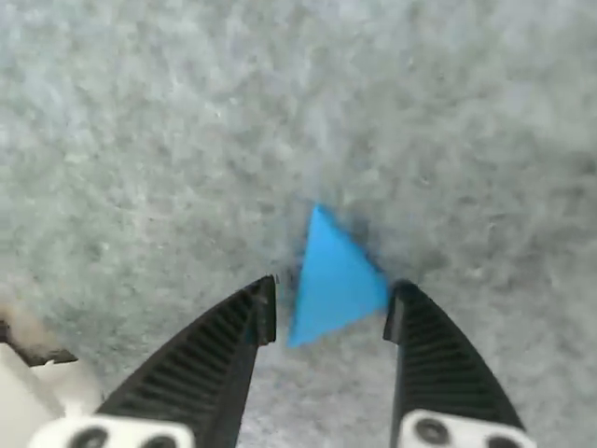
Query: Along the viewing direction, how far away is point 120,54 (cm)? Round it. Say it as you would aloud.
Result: eleven centimetres
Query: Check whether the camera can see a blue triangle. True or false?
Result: true
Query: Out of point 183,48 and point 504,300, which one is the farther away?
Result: point 504,300
